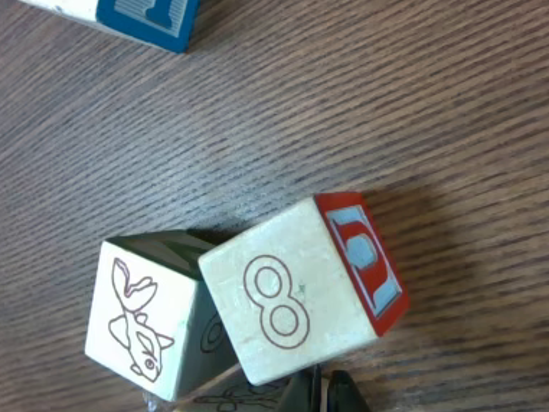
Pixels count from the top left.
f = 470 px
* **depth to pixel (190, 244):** 0.126 m.
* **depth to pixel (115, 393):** 0.156 m.
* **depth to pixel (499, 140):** 0.097 m.
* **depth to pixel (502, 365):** 0.098 m.
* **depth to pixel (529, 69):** 0.094 m.
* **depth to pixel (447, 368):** 0.104 m.
